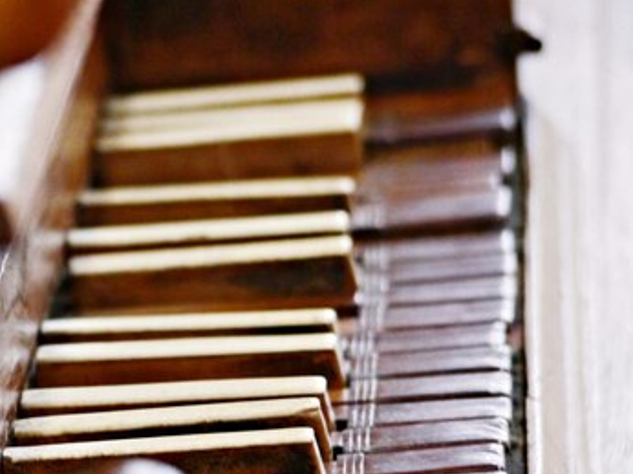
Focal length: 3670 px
The nearer to the camera, of the dark wooden key at (182, 454) and the point at (264, 209), is the dark wooden key at (182, 454).
The camera sees the point at (246, 279) at a depth of 96.9 cm.
From the viewpoint of this photo, the point at (30, 291) is 93.2 cm away.
From where the picture was taken, the point at (136, 354) is about 92.0 cm away.
